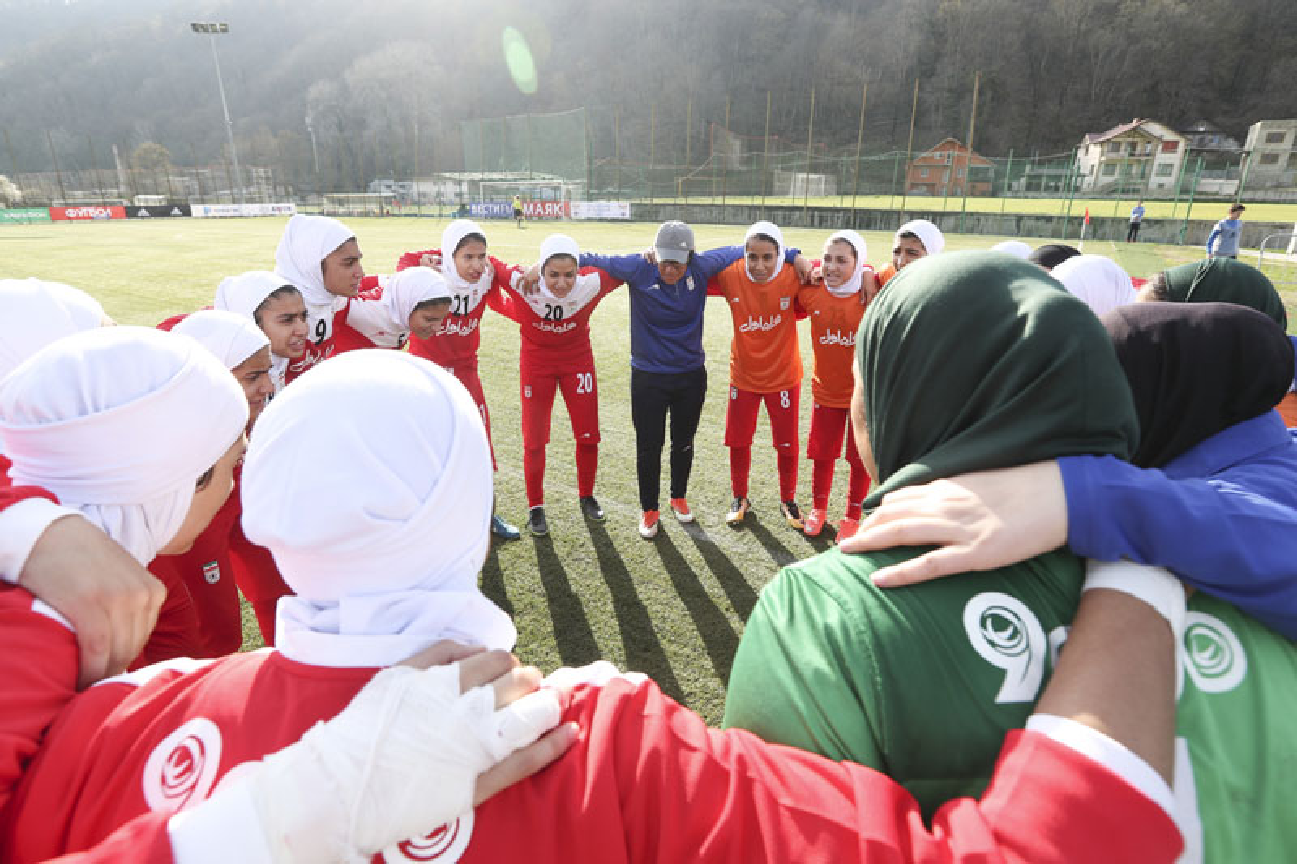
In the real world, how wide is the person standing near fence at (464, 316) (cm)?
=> 49 centimetres
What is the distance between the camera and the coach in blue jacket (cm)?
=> 393 centimetres
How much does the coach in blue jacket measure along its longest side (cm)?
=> 160 centimetres
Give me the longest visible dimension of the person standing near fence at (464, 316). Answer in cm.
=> 166 centimetres
